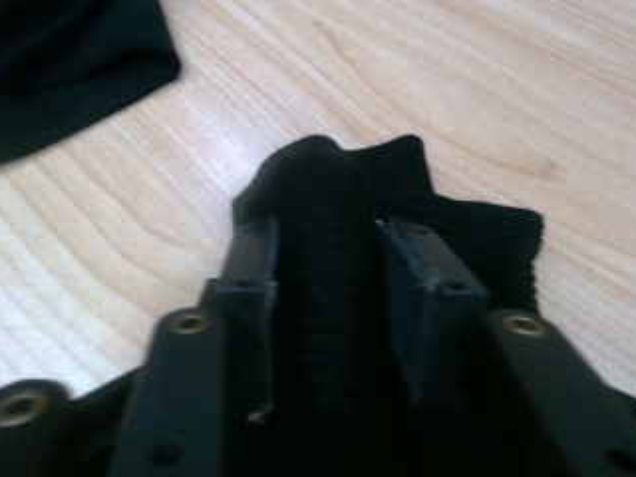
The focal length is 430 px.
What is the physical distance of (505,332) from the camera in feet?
0.221

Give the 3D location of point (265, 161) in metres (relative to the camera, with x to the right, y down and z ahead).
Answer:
(-0.015, -0.022, 0.124)

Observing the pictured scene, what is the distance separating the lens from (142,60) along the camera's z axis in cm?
14.1

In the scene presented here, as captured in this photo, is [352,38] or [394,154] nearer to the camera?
[394,154]

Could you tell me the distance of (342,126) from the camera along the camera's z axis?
14.0cm

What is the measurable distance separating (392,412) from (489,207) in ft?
0.181

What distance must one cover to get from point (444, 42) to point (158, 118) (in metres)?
0.106

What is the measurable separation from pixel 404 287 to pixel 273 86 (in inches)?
3.69

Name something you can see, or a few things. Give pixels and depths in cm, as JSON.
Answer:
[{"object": "small crumpled black knit cloth", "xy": [334, 247], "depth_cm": 9.1}]

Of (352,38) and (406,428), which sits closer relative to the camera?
(406,428)

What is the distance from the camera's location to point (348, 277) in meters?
0.089

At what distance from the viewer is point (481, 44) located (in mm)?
161

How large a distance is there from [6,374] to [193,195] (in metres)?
0.066

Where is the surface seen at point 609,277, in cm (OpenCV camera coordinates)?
(7.9, 1.1, 12.3)

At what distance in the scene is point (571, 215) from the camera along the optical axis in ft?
0.431

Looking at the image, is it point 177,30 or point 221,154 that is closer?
point 221,154

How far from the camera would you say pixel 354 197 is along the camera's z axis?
3.90 inches

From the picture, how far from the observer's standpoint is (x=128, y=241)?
4.65 inches
